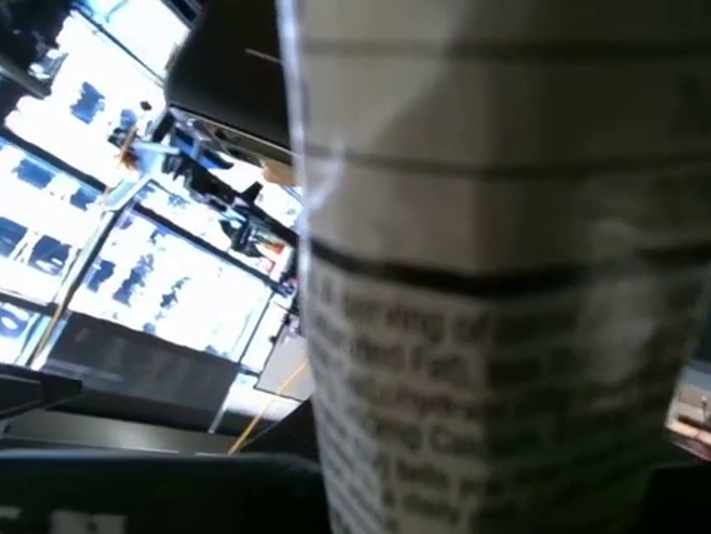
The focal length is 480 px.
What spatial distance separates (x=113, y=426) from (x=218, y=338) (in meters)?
0.884

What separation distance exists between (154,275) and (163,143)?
156.1cm

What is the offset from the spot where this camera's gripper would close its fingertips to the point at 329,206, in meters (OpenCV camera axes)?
(-0.020, -0.027, -0.050)

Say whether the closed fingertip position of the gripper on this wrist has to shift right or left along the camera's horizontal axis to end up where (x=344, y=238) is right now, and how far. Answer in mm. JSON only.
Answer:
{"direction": "left", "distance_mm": 19}

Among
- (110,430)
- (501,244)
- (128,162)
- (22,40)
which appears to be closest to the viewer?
(501,244)

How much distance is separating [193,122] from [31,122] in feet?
8.905

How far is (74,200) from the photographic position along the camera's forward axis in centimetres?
296.3

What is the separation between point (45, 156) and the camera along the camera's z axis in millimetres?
2832

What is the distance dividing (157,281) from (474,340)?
357.1cm

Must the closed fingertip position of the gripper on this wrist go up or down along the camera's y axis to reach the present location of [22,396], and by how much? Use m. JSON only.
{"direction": "down", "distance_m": 0.066}

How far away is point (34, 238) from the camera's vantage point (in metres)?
2.888

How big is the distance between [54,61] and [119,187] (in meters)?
2.138

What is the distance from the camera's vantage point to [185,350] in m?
3.544

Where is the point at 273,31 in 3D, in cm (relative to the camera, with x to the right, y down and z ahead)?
(-8.7, -25.1, 51.8)

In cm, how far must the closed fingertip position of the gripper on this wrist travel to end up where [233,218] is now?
245.5

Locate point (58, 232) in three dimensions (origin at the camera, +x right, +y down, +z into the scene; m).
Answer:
(-1.760, -0.206, 2.951)

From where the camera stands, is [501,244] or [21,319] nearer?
[501,244]

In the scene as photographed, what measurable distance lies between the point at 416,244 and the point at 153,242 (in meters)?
3.503

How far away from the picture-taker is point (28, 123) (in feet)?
8.792

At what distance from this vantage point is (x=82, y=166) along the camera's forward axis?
285.3cm

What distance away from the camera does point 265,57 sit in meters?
0.511

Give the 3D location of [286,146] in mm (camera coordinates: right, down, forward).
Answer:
(-69, -123, 495)

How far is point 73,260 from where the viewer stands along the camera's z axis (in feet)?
9.923

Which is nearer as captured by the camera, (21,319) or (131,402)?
(21,319)

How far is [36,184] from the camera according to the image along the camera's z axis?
9.279 ft

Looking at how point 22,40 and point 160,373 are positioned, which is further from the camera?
point 160,373

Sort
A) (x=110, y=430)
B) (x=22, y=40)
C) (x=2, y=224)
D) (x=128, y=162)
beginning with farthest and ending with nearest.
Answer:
(x=110, y=430)
(x=2, y=224)
(x=128, y=162)
(x=22, y=40)
